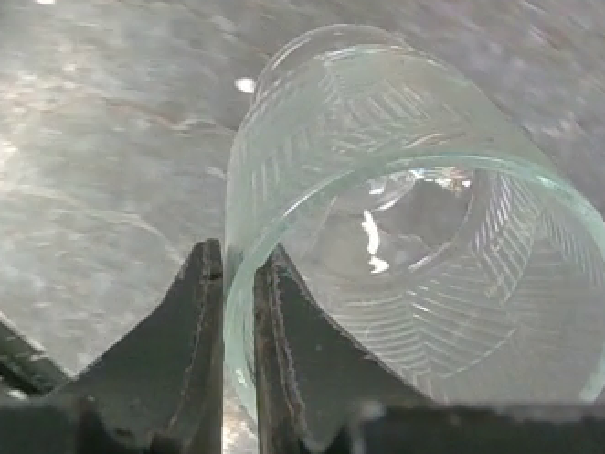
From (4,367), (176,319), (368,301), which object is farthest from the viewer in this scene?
(4,367)

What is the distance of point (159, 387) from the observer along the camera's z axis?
0.08m

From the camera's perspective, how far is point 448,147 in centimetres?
13.3

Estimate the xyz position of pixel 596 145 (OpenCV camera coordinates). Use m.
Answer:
(0.130, -0.037, 0.359)

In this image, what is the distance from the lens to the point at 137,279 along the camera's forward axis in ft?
1.15

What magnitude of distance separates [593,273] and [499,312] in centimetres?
2.5

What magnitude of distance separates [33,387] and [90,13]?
0.17 meters

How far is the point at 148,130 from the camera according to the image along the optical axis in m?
0.35

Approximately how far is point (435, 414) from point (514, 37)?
0.34 m

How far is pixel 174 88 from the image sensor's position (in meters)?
0.35

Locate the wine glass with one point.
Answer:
(430, 209)

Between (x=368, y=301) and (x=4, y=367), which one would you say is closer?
(x=368, y=301)

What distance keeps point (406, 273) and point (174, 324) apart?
0.09 m

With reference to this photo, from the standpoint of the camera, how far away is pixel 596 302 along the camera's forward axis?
0.488 ft

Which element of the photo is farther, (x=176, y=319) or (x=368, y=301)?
(x=368, y=301)

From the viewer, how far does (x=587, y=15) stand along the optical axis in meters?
0.36

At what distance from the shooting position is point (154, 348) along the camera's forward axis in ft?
0.30

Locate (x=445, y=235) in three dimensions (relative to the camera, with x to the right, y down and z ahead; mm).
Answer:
(32, 2, 183)
